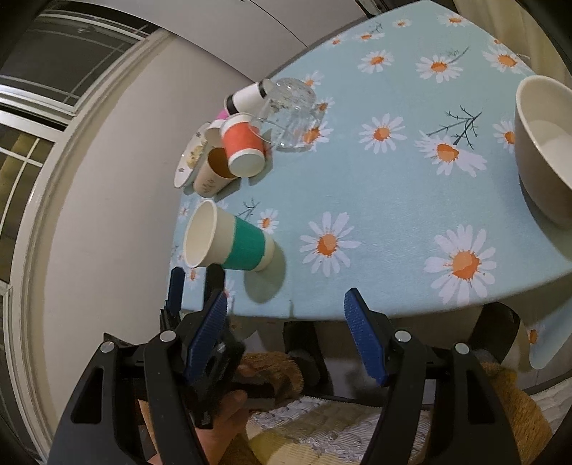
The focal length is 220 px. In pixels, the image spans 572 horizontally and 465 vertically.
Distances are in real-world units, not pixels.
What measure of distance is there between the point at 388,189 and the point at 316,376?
0.587 metres

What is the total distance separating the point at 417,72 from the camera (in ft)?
0.601

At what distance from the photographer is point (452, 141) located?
5.85 inches

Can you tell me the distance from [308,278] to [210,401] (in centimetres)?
15.5

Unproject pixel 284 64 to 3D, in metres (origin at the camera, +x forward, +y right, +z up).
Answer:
(1.302, -0.010, 1.253)

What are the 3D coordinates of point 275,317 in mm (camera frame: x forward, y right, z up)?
(242, -12, -98)

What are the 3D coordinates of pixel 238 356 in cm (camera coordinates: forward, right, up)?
(13.9, -3.4, -8.9)

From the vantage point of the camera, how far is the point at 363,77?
245 mm

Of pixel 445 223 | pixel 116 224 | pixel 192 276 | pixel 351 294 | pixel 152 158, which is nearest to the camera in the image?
pixel 351 294

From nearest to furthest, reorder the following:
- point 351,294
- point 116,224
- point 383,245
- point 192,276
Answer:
point 351,294, point 383,245, point 192,276, point 116,224

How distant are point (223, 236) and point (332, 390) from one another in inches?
24.35

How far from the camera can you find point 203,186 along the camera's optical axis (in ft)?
1.250

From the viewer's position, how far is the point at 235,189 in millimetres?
384

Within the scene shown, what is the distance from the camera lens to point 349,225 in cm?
21.0

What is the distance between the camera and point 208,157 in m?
0.348

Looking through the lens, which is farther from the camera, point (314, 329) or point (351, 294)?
point (314, 329)

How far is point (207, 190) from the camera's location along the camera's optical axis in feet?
1.287

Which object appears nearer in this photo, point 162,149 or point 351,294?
point 351,294

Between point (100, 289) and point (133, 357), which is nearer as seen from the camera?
point (133, 357)

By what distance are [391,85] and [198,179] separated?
0.354 metres

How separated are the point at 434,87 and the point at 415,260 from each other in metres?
0.198

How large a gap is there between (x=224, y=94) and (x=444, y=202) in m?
1.502

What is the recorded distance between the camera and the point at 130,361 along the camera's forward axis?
0.061 meters
